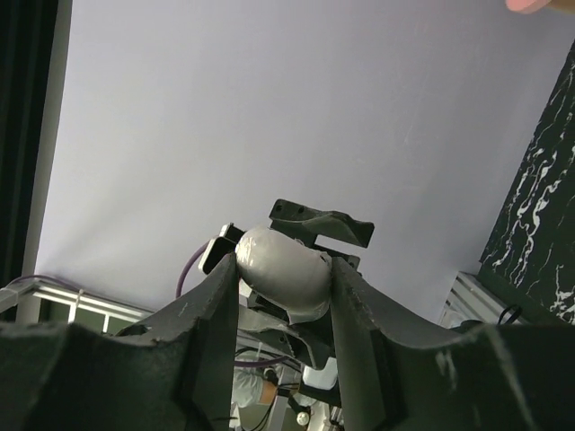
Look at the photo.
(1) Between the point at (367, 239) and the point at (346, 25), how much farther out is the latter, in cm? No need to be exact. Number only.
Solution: 37
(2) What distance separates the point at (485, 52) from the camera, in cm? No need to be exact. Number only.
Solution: 66
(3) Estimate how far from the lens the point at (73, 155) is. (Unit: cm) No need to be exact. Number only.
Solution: 74
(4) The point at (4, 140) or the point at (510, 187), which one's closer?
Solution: point at (510, 187)
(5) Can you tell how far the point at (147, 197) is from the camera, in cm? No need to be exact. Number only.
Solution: 75
